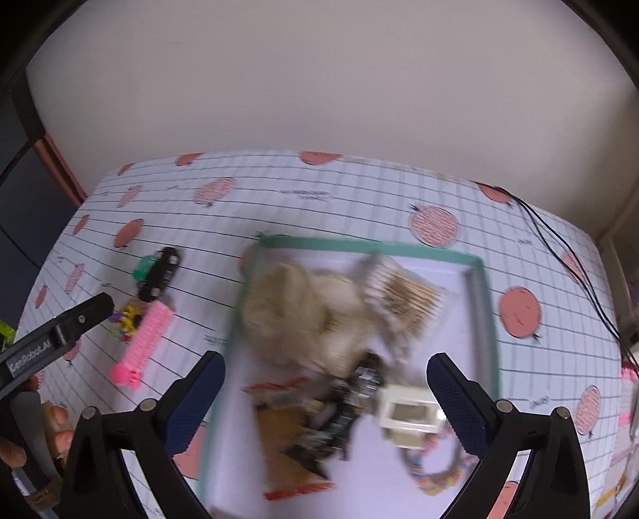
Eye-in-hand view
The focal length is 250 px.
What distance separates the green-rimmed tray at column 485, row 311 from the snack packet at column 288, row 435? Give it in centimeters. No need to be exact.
~21 cm.
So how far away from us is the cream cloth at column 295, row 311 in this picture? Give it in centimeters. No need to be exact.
~19 cm.
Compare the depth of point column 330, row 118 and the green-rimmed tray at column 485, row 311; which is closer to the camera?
The green-rimmed tray at column 485, row 311.
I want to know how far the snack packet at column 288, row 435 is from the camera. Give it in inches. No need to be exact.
~6 in.
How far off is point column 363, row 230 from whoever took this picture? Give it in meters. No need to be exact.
~0.28 m.
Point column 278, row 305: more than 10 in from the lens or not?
No.
